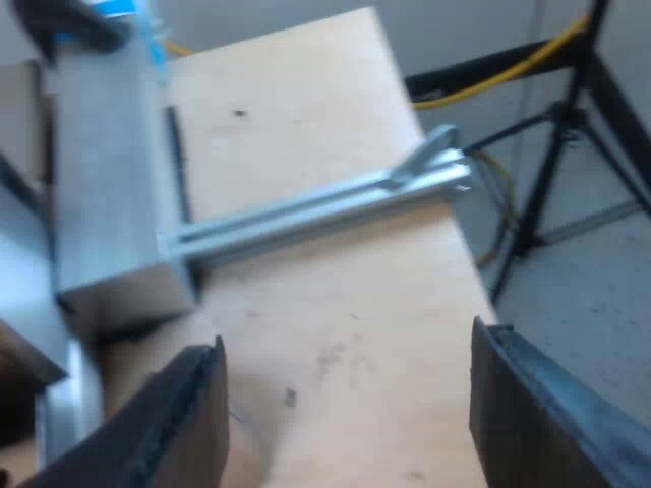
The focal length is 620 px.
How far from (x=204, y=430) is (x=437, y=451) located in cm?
35.2

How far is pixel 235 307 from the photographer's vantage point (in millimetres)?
504

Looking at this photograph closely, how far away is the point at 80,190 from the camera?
0.48 m

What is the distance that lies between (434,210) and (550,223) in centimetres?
96.5

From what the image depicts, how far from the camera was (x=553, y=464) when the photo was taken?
0.287 ft

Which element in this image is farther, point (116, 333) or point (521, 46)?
point (521, 46)

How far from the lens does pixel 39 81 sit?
1.975ft

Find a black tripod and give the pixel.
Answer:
(570, 153)

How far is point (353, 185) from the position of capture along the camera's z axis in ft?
1.69

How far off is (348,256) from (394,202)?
0.194 feet

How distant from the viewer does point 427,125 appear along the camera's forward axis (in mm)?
1597

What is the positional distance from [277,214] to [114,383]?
183mm

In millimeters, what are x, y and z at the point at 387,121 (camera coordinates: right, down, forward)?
(50, -127, 592)

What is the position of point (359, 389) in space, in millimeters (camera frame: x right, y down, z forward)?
(18, 99, 456)

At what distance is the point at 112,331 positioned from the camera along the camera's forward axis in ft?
1.62

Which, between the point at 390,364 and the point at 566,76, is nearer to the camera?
the point at 390,364

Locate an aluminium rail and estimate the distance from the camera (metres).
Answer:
(326, 208), 0.507 metres

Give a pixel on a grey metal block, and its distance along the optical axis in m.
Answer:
[107,183], 0.485 m

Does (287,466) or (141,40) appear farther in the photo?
(141,40)

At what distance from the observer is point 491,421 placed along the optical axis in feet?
0.37
